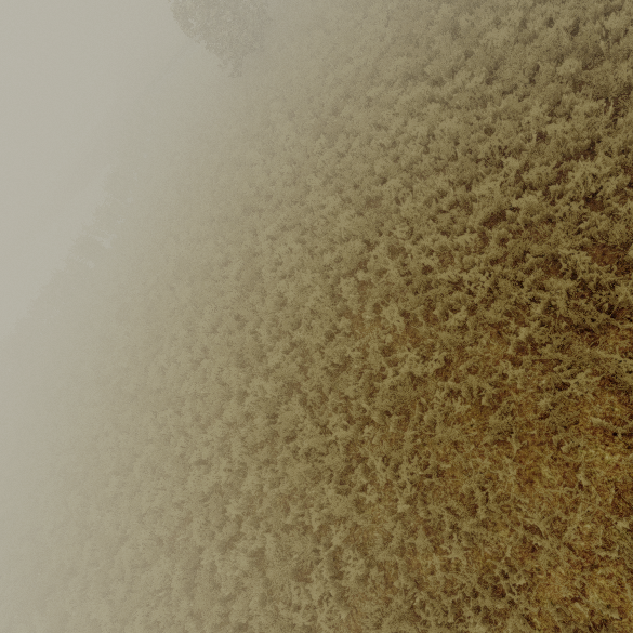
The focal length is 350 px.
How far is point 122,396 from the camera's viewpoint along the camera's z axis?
14568 mm

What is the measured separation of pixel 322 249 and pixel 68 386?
17.7 metres

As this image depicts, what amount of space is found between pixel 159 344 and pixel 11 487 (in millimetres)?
12871

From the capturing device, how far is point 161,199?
69.8ft

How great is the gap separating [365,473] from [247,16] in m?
23.8

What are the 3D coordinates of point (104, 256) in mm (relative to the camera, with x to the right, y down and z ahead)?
(-14993, -4189, 24249)

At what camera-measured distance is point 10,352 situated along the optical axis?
27.3 meters

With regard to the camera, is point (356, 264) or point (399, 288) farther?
point (356, 264)

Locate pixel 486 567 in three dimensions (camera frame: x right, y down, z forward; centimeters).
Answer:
(275, 408, 563)

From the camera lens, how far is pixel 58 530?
13.8 m

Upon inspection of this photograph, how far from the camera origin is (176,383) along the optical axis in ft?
41.2

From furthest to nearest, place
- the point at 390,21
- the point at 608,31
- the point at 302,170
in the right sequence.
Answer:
the point at 390,21 → the point at 302,170 → the point at 608,31

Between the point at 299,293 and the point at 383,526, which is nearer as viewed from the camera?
the point at 383,526

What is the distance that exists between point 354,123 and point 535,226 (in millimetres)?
7719

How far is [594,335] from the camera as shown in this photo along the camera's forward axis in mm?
5964

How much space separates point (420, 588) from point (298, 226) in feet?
33.5

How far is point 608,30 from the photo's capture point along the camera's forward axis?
8003 millimetres

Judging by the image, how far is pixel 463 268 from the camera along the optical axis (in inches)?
311

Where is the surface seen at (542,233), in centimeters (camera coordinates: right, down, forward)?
(440, -162, 683)

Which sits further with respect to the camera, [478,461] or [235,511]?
[235,511]

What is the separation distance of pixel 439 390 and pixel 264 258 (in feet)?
25.0

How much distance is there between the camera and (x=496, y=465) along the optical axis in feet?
20.0

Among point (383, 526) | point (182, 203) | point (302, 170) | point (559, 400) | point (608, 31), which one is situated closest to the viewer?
point (559, 400)
